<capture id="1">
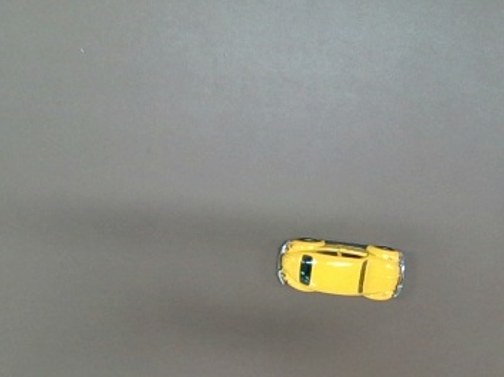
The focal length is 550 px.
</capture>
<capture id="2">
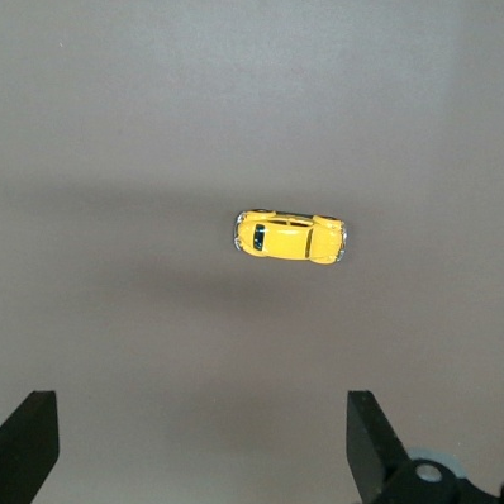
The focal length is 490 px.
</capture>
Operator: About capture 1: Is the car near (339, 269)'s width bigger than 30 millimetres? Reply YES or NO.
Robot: YES
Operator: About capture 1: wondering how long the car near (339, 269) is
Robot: 113 millimetres
